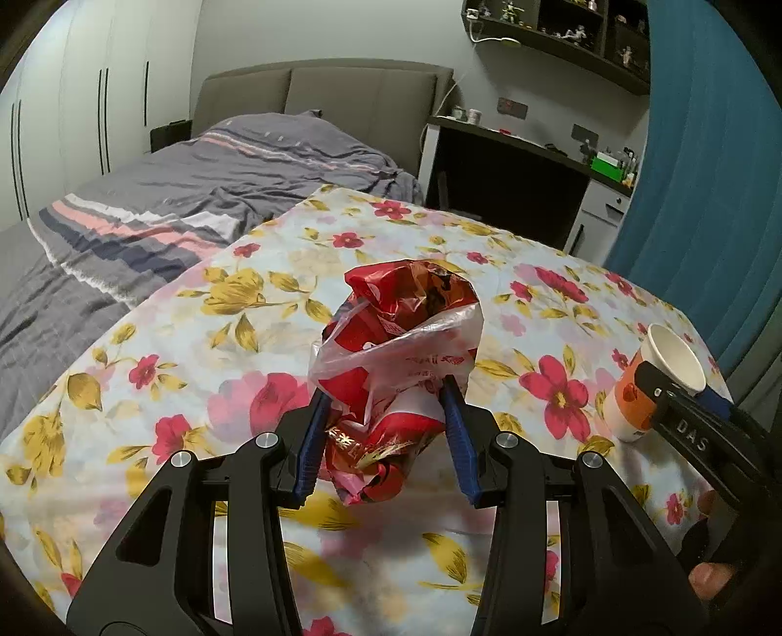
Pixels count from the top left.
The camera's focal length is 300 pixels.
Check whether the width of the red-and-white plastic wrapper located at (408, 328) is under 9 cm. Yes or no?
yes
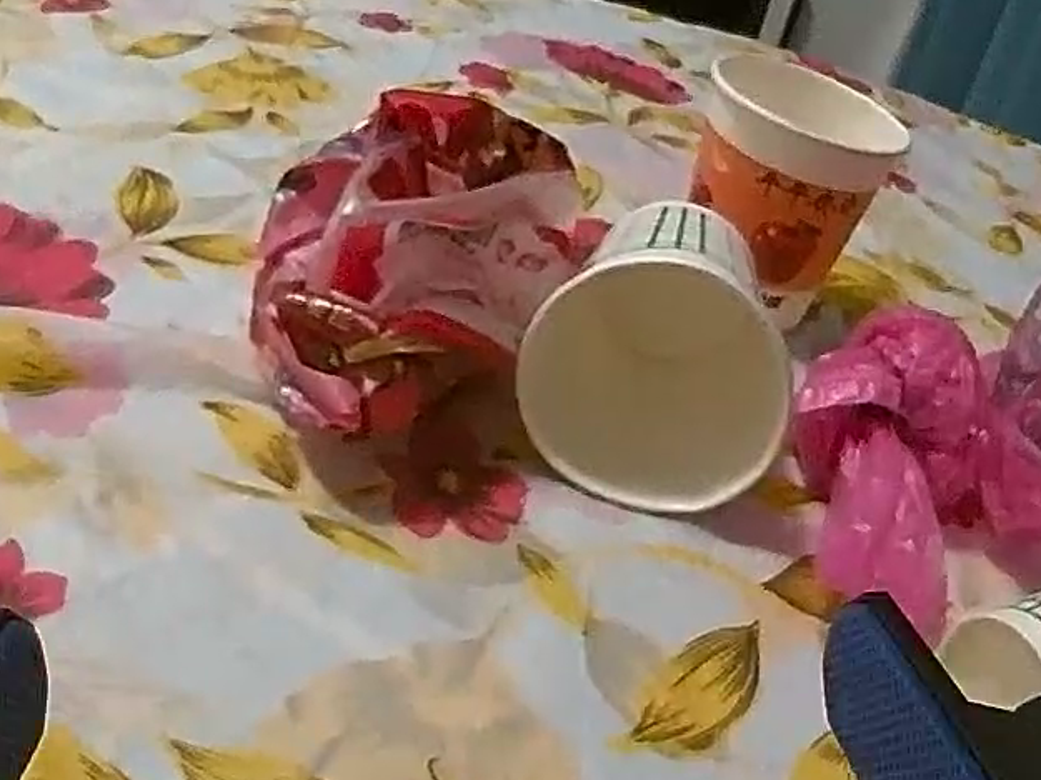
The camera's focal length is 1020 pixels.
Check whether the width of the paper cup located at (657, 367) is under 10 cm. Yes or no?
yes
